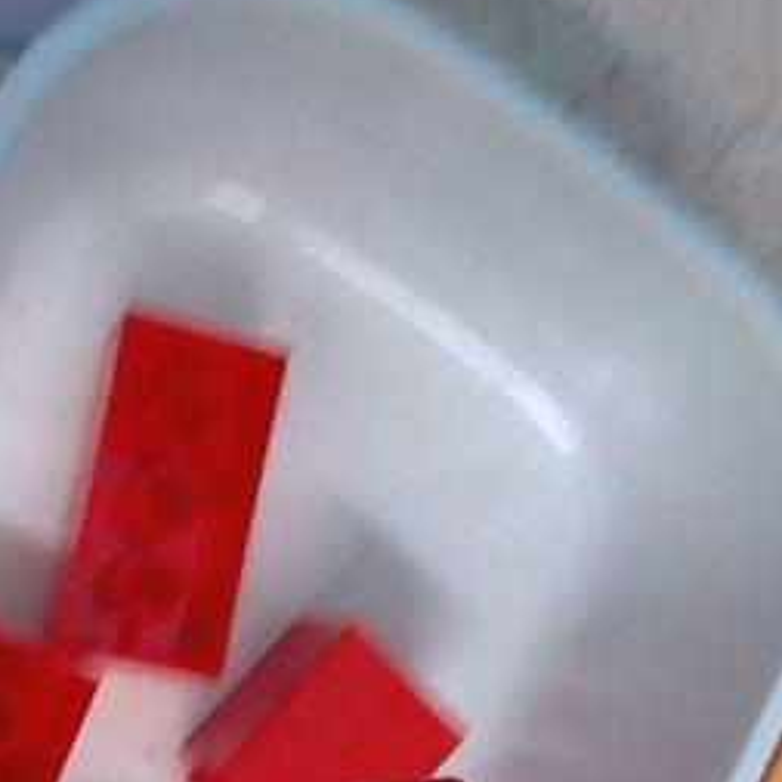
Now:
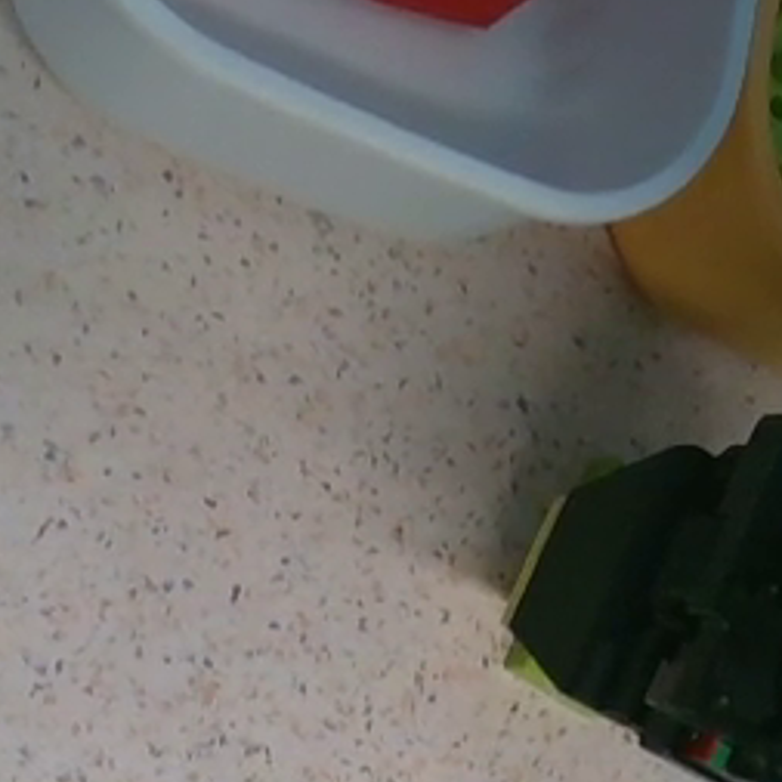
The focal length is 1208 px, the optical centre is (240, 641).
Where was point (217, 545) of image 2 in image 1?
out of view
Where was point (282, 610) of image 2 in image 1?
out of view
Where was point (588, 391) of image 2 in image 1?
out of view
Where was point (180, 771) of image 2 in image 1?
out of view
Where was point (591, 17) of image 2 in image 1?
out of view
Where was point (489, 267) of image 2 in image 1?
out of view
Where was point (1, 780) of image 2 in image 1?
out of view
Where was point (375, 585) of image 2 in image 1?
out of view
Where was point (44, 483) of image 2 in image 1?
out of view
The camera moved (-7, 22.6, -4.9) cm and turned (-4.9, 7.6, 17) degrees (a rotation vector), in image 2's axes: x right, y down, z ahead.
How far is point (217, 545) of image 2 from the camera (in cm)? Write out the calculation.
Same point in image 1: out of view, so can't triangulate
Depth ≈ 28.3 cm
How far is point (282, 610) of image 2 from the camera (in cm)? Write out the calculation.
Same point in image 1: out of view, so can't triangulate
Depth ≈ 29.0 cm
